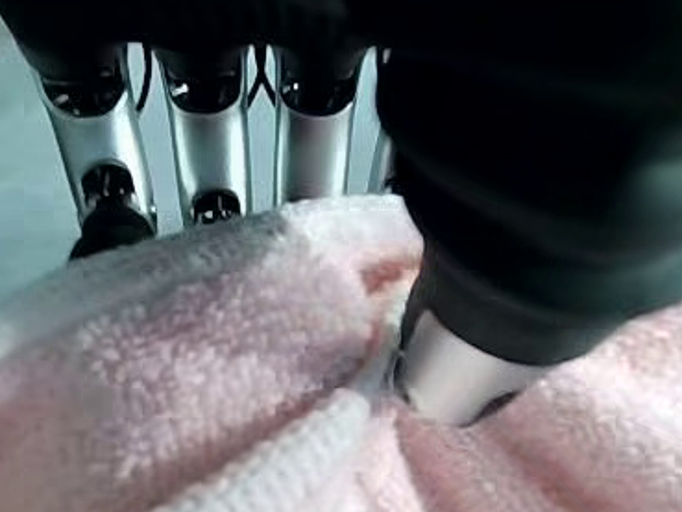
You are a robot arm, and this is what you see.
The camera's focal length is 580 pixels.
### I'd like to know which is nearer the camera: the spot at pixel (440, 326) or the spot at pixel (403, 453).
The spot at pixel (440, 326)

### Now find how far the spot at pixel (80, 161) is from the spot at pixel (525, 84). Measure in cm. Roughly is fine.
11 centimetres

### I need to know if the spot at pixel (34, 440) is closer than 20 centimetres to the camera. Yes or no?
Yes

### The spot at pixel (80, 161) is it farther from camera than the spot at pixel (525, 84)? Yes or no?
Yes

### The spot at pixel (623, 108) is how far from the camera in cm? Roughly is fine.
5 centimetres

### What's the range from the camera to the spot at pixel (200, 152) in cm? Roughly is fine.
13 centimetres

### How far do you reckon the spot at pixel (623, 108) is from the spot at pixel (440, 326) in cm? Roughly is fine.
5 centimetres

